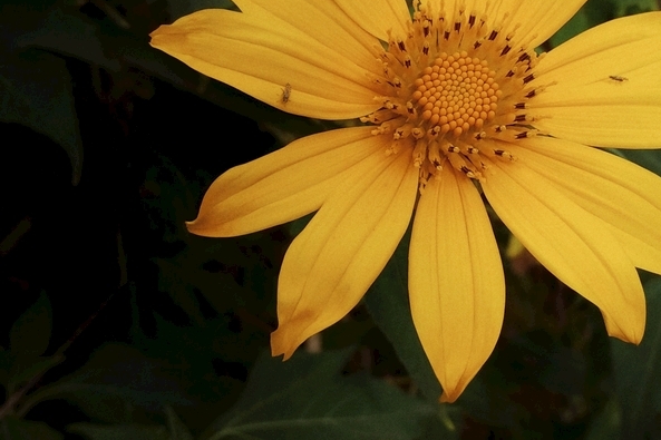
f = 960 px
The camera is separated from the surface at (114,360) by 216 millimetres.
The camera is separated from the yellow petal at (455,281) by 164 millimetres.
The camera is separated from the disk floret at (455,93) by 185 millimetres.
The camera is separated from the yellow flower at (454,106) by 183 millimetres.
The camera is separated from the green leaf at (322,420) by 227 millimetres.
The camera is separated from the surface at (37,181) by 206 millimetres.
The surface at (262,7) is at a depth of 167 millimetres.
